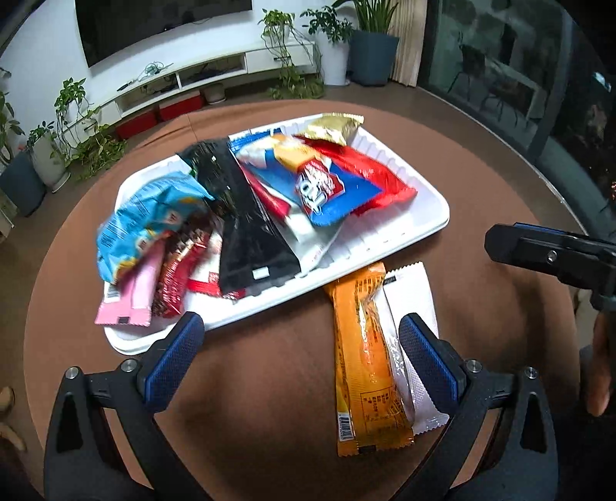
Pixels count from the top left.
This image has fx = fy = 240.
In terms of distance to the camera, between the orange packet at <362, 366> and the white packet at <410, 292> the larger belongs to the white packet.
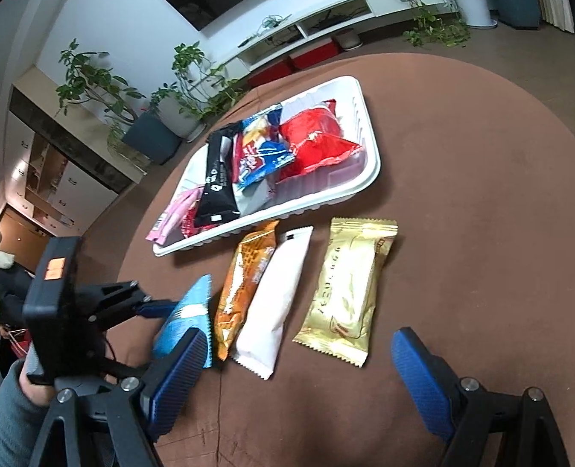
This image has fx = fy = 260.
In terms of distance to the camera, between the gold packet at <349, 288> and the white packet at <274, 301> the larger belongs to the white packet.
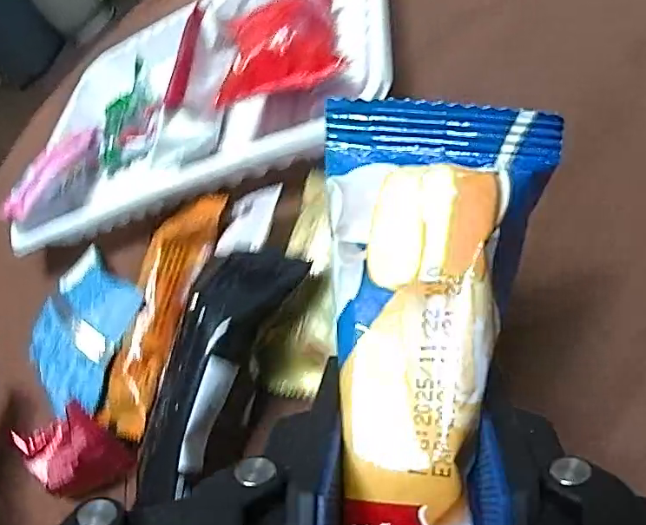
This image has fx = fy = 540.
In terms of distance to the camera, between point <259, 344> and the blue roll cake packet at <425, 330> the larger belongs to point <259, 344>.
